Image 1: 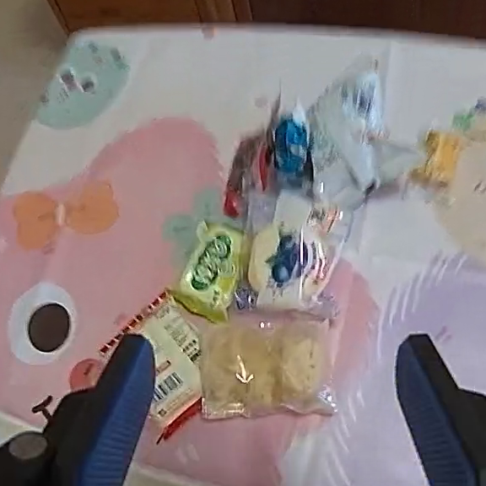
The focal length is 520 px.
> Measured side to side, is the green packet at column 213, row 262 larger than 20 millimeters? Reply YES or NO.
YES
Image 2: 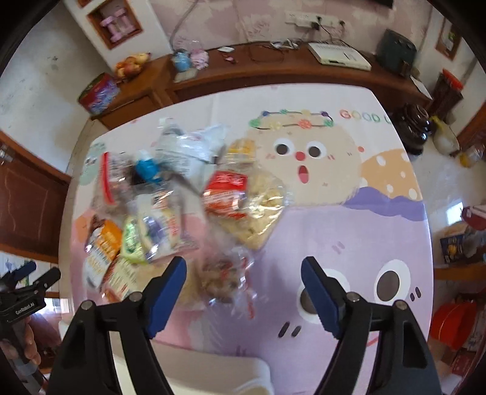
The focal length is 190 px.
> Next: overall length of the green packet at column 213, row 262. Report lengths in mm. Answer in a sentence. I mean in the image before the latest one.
Lengthwise, the green packet at column 213, row 262 comes in at around 68 millimeters.
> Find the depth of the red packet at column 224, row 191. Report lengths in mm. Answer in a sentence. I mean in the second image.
The photo places the red packet at column 224, row 191 at a depth of 175 millimeters.
